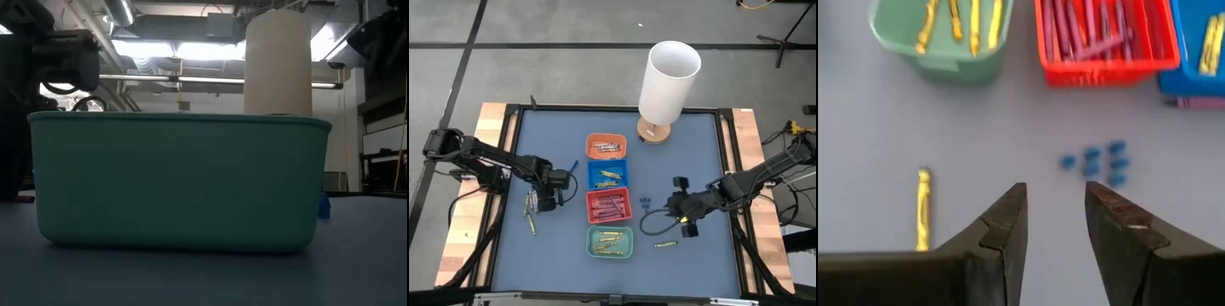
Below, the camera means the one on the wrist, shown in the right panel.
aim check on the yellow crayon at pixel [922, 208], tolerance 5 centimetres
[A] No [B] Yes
A
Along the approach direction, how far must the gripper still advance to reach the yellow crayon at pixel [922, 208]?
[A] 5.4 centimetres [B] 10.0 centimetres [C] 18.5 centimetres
B
